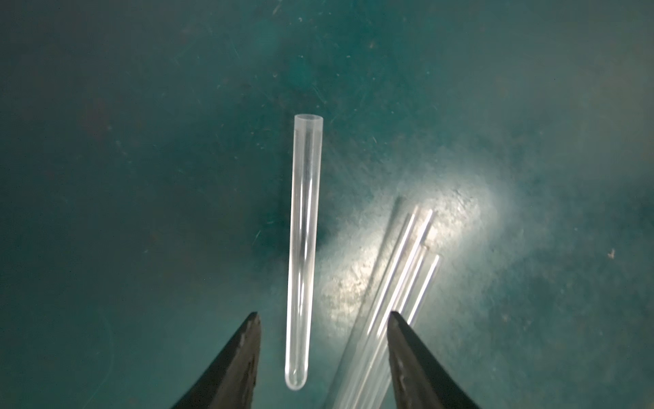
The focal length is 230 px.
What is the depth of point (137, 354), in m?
0.14
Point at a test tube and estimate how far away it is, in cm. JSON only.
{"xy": [307, 138], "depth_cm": 12.9}
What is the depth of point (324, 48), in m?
0.13
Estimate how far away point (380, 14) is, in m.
0.13
